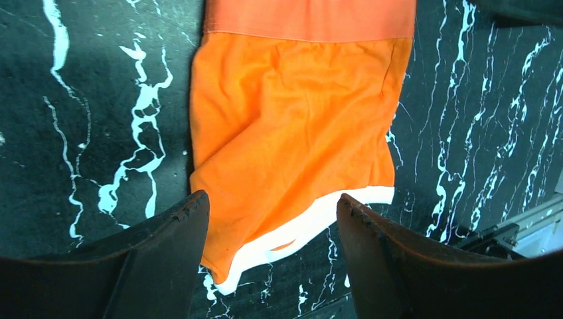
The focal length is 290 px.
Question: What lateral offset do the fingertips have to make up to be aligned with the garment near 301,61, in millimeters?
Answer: 21 millimeters to the right

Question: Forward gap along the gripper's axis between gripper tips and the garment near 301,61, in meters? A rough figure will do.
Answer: 0.11 meters

